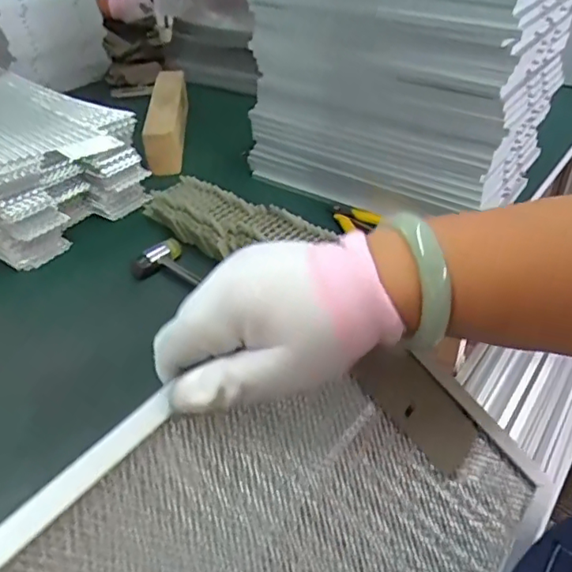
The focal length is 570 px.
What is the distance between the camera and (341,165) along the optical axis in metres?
0.746

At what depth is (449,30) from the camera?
1.929 feet

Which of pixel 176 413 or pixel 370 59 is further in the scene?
pixel 370 59

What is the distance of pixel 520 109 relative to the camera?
63.1 centimetres

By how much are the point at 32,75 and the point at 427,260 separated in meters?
0.976

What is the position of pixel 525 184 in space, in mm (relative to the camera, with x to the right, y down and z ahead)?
(333, -141, 798)

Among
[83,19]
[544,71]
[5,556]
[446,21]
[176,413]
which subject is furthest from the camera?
[83,19]

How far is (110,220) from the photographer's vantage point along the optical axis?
0.751 m

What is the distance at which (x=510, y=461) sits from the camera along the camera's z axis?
0.354 metres

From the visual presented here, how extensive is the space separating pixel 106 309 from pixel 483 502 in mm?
410

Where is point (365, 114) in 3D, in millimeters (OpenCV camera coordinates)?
(96, -208, 695)

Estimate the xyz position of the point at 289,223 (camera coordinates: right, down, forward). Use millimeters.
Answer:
(4, -71, 654)

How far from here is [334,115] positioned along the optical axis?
72.9 centimetres

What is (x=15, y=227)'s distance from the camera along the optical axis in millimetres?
631

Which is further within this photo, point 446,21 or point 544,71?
point 544,71

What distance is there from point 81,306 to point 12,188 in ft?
0.507

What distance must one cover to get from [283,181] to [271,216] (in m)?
0.149

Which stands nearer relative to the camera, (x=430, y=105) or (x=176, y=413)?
(x=176, y=413)

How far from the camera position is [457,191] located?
2.212ft

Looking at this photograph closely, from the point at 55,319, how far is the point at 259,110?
395 millimetres

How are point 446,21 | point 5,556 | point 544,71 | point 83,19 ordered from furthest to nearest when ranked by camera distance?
point 83,19, point 544,71, point 446,21, point 5,556

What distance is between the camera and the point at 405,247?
28.4 centimetres

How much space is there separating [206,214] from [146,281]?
4.24 inches
